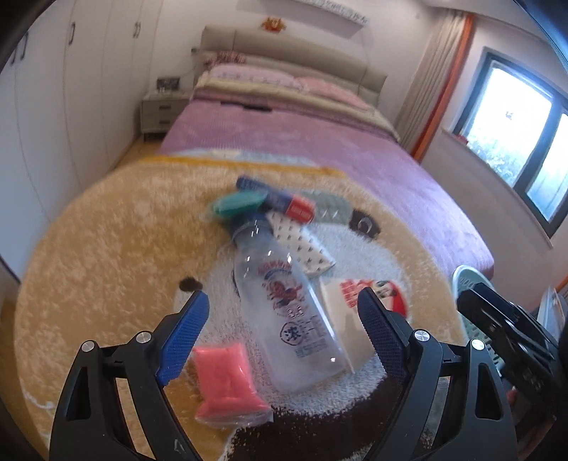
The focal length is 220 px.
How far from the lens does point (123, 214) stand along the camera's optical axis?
0.196m

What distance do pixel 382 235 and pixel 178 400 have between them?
1.024 ft

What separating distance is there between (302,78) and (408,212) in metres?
1.412

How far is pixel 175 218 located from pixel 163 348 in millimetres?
183

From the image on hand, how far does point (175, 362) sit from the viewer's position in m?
0.067

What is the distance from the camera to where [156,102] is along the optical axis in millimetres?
1389

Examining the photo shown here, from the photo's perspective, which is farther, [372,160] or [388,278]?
[372,160]

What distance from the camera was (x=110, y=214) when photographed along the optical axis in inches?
7.50

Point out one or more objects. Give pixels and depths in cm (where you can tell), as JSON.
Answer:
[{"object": "pink packet", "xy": [227, 379], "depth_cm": 12.0}, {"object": "clear bottle", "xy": [288, 305]}]

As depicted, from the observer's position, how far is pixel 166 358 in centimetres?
6.1

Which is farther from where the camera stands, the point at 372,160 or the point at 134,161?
the point at 134,161

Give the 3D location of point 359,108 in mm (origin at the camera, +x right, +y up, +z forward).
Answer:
(626, 1050, 1517)

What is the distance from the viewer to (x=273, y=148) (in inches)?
32.91

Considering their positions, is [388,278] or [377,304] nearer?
[377,304]

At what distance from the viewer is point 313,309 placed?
0.484 ft

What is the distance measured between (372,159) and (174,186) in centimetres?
112.7

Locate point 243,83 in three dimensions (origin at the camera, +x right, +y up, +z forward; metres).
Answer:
(-0.273, 1.018, 1.191)

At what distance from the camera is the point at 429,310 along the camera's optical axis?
0.741ft
